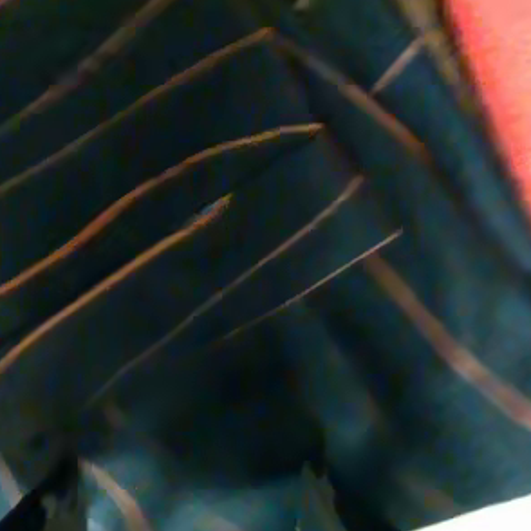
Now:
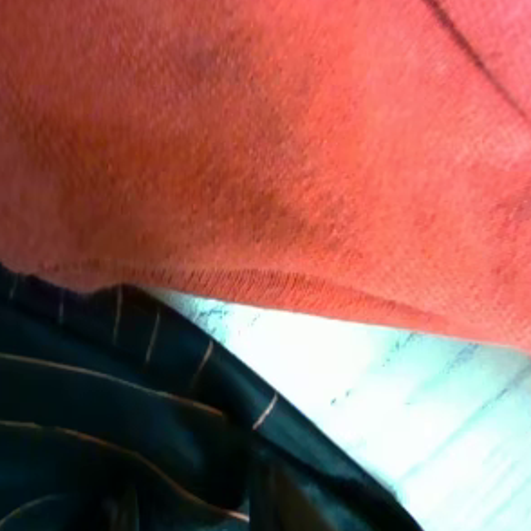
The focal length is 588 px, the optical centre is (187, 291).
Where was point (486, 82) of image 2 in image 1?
out of view
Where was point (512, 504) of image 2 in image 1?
out of view
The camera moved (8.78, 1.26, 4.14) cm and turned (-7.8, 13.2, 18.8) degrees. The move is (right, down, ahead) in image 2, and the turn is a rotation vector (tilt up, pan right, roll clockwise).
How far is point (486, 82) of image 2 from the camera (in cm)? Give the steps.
Match in image 1: out of view, so can't triangulate
Estimated depth ≈ 6.8 cm
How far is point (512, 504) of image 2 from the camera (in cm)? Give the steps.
Match in image 1: out of view, so can't triangulate
Estimated depth ≈ 12.7 cm
